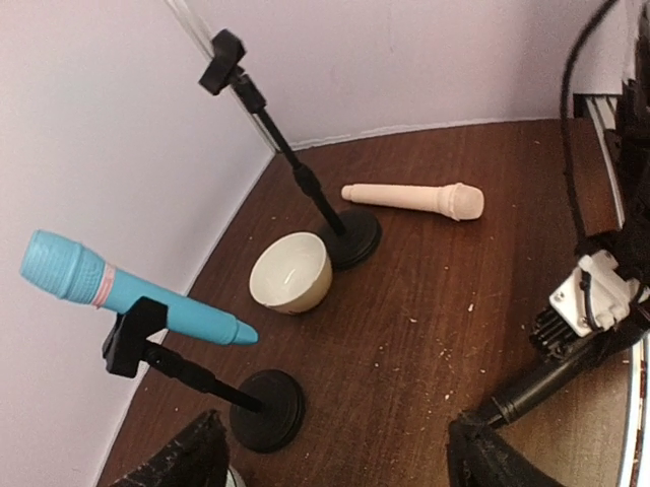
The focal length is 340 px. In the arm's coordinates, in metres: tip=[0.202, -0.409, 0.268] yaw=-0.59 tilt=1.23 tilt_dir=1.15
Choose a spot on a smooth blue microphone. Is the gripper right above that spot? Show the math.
Smooth blue microphone: at (59, 266)
Where the gripper would land: (455, 480)
Offset right in the image: about -0.181 m
Offset up in the image: about 0.091 m
Image right, in the arm's axes = (cos(yaw), sin(yaw)) = (cos(-0.59), sin(-0.59)) = (0.831, -0.556)
Image up, in the arm's axes = (-sin(yaw), cos(yaw)) = (0.556, 0.831)
Move = offset right * image right + offset up * image up = -0.181 * (0.831, -0.556) + 0.091 * (0.556, 0.831) = (-0.100, 0.176) m
Goal = tip + move = (0.202, -0.409) + (-0.100, 0.176) = (0.102, -0.233) m
Distance to move = sqrt((-0.100)^2 + 0.176^2) = 0.202 m
Lined up (within 0.02 m)? 0.202 >= 0.02, so no
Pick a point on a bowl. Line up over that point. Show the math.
Bowl: at (289, 281)
Where the gripper would land: (455, 480)
Offset right in the image: about -0.182 m
Offset up in the image: about 0.284 m
Image right, in the arm's axes = (cos(yaw), sin(yaw)) = (cos(-0.59), sin(-0.59)) = (0.831, -0.556)
Image up, in the arm's axes = (-sin(yaw), cos(yaw)) = (0.556, 0.831)
Move = offset right * image right + offset up * image up = -0.182 * (0.831, -0.556) + 0.284 * (0.556, 0.831) = (0.007, 0.337) m
Goal = tip + move = (0.202, -0.409) + (0.007, 0.337) = (0.209, -0.072) m
Distance to move = sqrt(0.007^2 + 0.337^2) = 0.337 m
Lined up before the move (within 0.02 m)? 0.337 >= 0.02, so no
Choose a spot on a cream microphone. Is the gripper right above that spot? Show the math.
Cream microphone: at (459, 202)
Where the gripper would land: (455, 480)
Offset right in the image: about 0.075 m
Offset up in the image: about 0.307 m
Image right, in the arm's axes = (cos(yaw), sin(yaw)) = (cos(-0.59), sin(-0.59)) = (0.831, -0.556)
Image up, in the arm's axes = (-sin(yaw), cos(yaw)) = (0.556, 0.831)
Move = offset right * image right + offset up * image up = 0.075 * (0.831, -0.556) + 0.307 * (0.556, 0.831) = (0.233, 0.213) m
Goal = tip + move = (0.202, -0.409) + (0.233, 0.213) = (0.435, -0.196) m
Distance to move = sqrt(0.233^2 + 0.213^2) = 0.316 m
Lined up (within 0.02 m)? 0.316 >= 0.02, so no
